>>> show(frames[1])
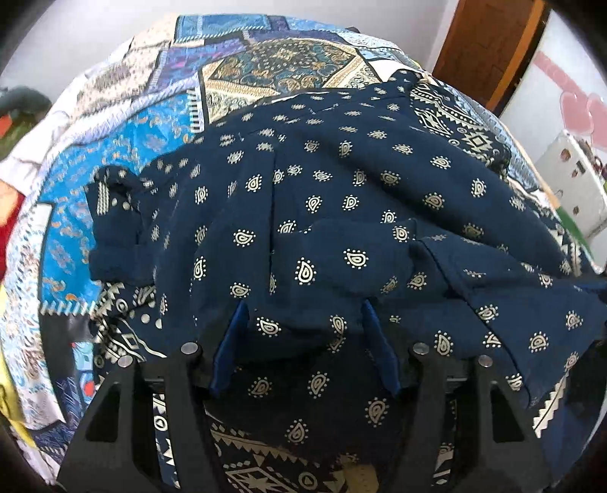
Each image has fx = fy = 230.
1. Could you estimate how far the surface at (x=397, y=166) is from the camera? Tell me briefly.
About 12.6 centimeters.
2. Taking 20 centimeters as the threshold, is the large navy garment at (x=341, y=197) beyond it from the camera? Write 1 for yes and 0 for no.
0
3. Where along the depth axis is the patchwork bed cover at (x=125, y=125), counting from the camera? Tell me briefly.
The depth is 22.5 centimeters.
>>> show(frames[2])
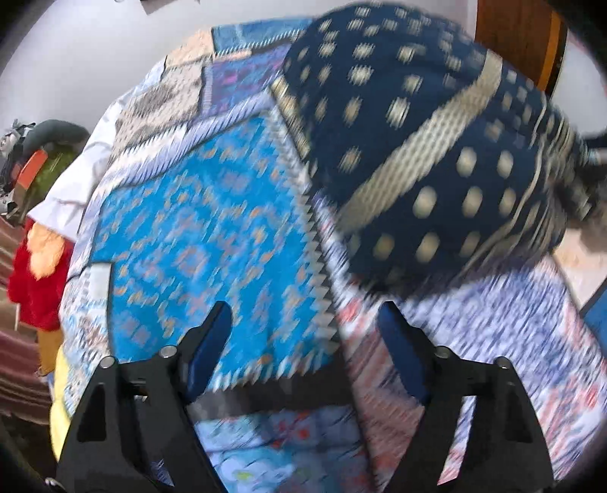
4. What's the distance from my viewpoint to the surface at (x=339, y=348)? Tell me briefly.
It's about 13.8 centimeters away.
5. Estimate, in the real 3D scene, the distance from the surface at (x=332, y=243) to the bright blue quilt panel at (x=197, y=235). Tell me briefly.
13.9 centimeters
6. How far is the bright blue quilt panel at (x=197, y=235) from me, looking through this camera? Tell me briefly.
Approximately 22.4 centimeters.
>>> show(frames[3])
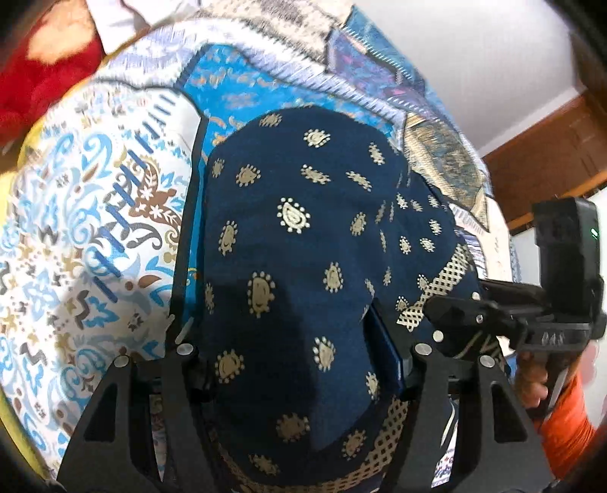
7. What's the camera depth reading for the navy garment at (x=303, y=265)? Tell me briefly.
7.8 centimeters, roughly.
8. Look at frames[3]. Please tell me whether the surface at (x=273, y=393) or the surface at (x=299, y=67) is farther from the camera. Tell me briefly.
the surface at (x=299, y=67)
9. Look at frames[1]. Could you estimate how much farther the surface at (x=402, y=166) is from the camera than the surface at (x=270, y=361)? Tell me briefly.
The gap is 3.1 centimeters.
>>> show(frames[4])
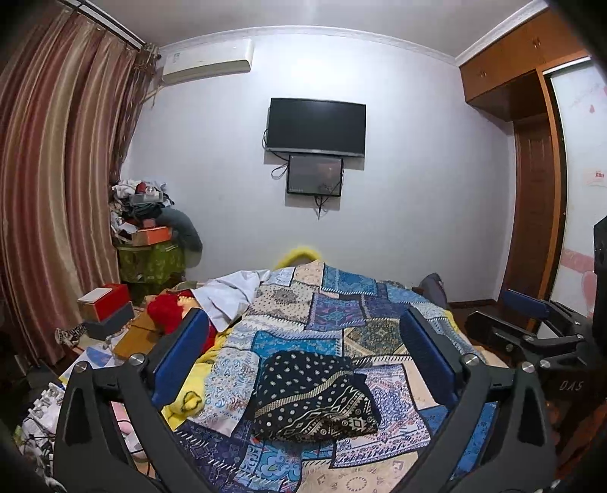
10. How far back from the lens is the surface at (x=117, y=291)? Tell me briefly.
Roughly 85.7 centimeters from the viewpoint.
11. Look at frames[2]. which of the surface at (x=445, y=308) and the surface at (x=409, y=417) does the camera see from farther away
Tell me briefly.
I think the surface at (x=445, y=308).
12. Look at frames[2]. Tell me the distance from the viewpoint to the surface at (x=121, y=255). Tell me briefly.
Close to 19.6 centimeters.
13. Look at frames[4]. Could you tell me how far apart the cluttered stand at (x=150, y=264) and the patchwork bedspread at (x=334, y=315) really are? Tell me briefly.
Just about 131.2 centimeters.
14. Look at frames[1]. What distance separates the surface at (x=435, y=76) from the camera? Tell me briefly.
About 150.4 centimeters from the camera.
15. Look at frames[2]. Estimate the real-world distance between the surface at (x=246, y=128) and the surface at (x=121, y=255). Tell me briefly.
Around 19.8 centimeters.
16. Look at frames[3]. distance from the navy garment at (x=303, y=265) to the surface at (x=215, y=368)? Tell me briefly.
Around 4.8 centimeters, point to point.
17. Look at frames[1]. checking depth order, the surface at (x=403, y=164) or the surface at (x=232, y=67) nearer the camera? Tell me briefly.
Going with the surface at (x=403, y=164).
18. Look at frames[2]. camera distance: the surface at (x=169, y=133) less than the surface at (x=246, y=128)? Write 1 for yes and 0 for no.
0
